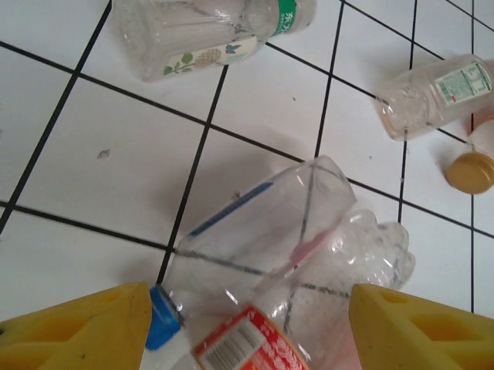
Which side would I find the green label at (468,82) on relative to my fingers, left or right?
right
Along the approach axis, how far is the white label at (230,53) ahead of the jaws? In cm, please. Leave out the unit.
18.0
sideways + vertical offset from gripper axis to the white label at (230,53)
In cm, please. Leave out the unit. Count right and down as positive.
(-1.4, -6.0)
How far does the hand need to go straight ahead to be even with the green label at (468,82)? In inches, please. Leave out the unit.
8.8
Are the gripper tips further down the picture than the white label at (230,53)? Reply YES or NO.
YES
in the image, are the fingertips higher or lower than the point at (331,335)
higher
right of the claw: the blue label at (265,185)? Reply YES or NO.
YES
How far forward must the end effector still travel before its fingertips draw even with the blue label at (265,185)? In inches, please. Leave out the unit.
4.5
